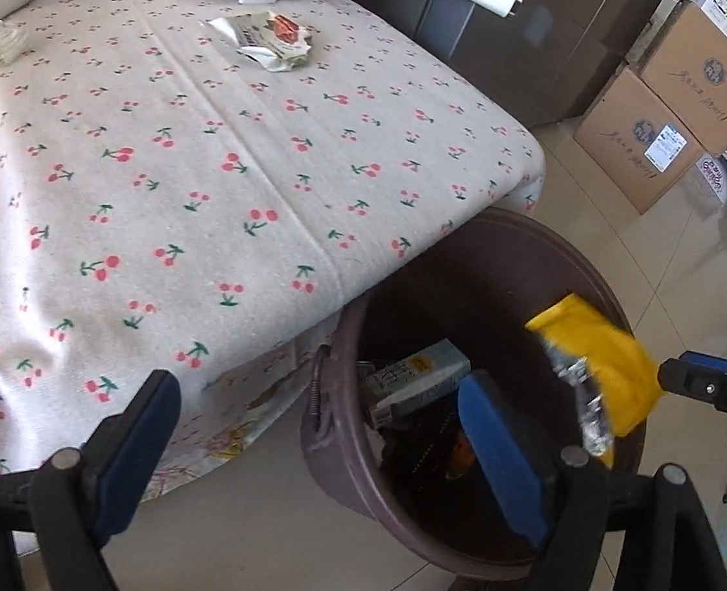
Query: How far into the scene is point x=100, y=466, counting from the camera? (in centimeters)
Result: 6.3 centimeters
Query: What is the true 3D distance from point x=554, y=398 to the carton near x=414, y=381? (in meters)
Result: 0.145 meters
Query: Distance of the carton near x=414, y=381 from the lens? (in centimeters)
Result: 39.7 centimeters
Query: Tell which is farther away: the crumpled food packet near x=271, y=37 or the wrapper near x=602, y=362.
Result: The crumpled food packet
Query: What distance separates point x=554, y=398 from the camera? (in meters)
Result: 0.353 meters
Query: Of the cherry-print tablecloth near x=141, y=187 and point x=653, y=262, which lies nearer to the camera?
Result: The cherry-print tablecloth near x=141, y=187
